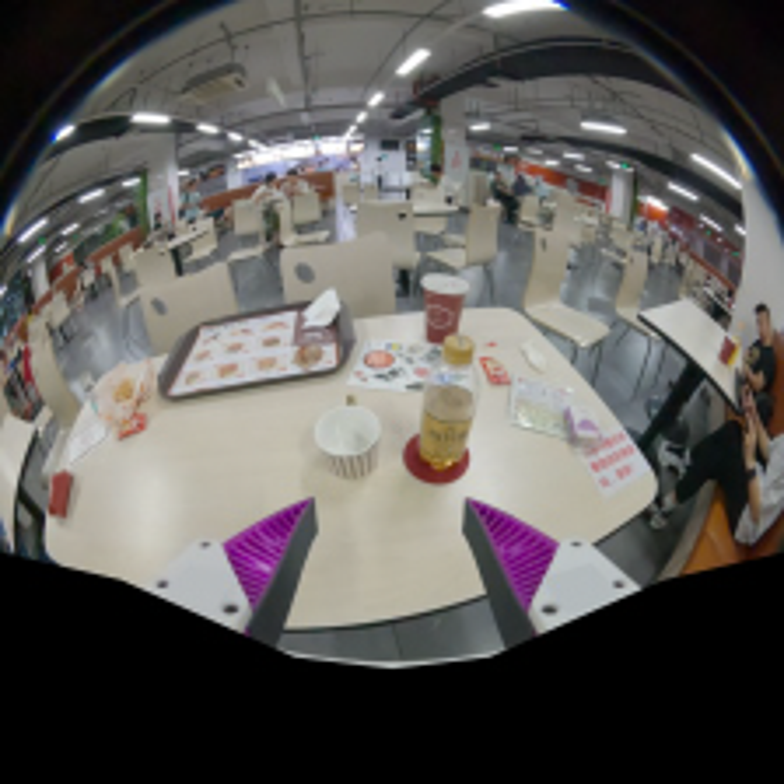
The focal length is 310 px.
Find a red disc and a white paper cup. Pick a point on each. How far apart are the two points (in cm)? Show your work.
Red disc: pixel (414, 463), depth ≈ 39.2 cm
White paper cup: pixel (348, 435), depth ≈ 40.3 cm
Gap across the image ≈ 9.5 cm
Depth gap = 40.3 - 39.2 = 1.1 cm
Distance = √(gap across the image² + depth gap²) = √(9.5² + 1.1²) = 9.6 cm
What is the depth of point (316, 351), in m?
0.579
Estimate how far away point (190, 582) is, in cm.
6.1
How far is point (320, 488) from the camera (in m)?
0.365
